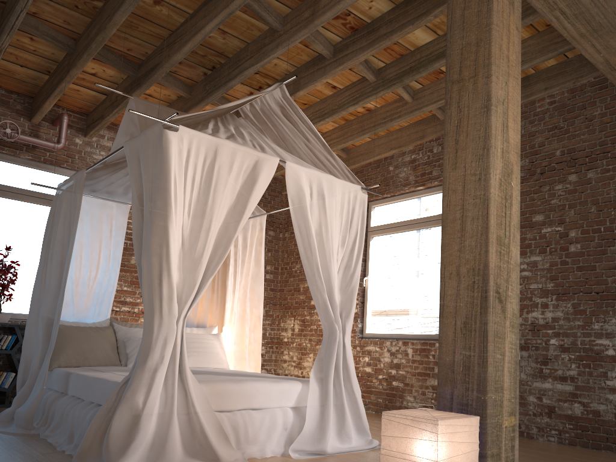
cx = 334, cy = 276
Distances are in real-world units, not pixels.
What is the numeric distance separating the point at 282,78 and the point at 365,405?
387cm

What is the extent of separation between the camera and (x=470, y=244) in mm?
2586

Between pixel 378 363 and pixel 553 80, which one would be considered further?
pixel 378 363

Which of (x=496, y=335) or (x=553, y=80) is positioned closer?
(x=496, y=335)

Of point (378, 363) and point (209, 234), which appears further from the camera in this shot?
point (378, 363)

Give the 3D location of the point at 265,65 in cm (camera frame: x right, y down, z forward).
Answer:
(-63, -190, 477)

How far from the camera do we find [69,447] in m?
3.49

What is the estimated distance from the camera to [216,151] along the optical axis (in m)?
3.46

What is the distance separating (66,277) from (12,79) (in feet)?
9.24

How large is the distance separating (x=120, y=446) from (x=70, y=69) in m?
3.70

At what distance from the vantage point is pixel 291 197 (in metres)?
3.92

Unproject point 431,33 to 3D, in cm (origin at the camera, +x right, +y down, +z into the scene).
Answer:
(85, -216, 471)

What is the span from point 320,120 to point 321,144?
1783mm

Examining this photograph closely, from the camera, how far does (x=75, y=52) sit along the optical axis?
4845 mm

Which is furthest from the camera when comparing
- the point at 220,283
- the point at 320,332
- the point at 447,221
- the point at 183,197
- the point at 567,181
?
the point at 320,332

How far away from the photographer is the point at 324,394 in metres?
3.98

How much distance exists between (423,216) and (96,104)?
4011 millimetres

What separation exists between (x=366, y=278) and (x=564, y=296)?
103 inches

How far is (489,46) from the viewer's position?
8.68 ft

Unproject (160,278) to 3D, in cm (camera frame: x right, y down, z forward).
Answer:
(-104, 1, 318)

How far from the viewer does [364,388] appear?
6.56 m

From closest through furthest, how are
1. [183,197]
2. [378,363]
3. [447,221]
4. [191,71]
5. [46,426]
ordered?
[447,221] → [183,197] → [46,426] → [191,71] → [378,363]

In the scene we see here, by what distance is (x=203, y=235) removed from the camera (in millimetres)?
3375
